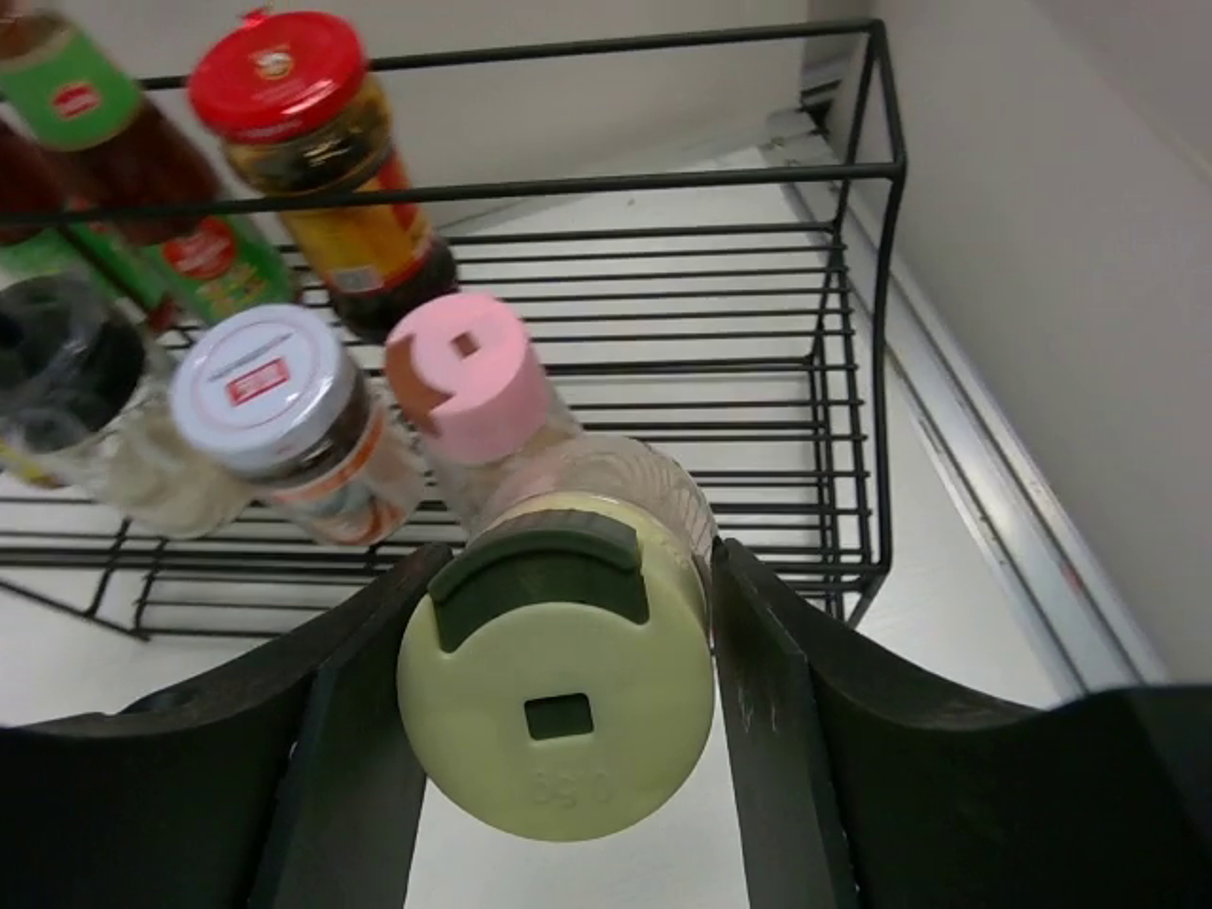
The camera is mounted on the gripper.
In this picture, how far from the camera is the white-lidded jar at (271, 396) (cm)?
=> 24.9 cm
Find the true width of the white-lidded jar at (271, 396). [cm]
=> 5.2 cm
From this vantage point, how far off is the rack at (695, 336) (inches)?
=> 20.6 in
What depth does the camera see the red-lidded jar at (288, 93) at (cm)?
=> 26.0 cm
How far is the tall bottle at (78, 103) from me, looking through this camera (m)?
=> 0.263 m
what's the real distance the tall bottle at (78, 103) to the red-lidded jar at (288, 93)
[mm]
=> 76 mm
